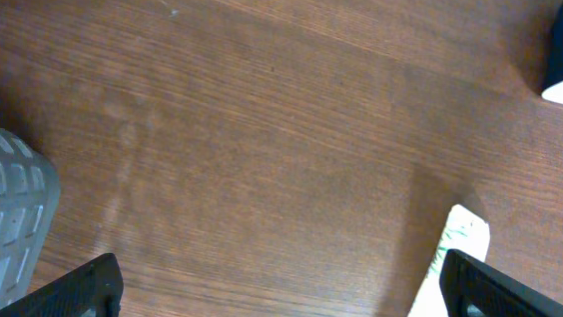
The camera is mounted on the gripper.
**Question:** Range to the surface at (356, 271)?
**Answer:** That's 30.4 centimeters.

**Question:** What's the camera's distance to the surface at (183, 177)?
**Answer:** The depth is 29.2 centimeters.

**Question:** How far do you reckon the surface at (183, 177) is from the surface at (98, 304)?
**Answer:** I'd say 21.3 centimeters.

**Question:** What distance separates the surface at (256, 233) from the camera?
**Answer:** Around 29.6 centimeters.

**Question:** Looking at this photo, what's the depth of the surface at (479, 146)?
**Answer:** That's 32.6 centimeters.

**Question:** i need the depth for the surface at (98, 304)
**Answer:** 8.4 centimeters from the camera.

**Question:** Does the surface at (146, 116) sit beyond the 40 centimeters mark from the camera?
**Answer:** no

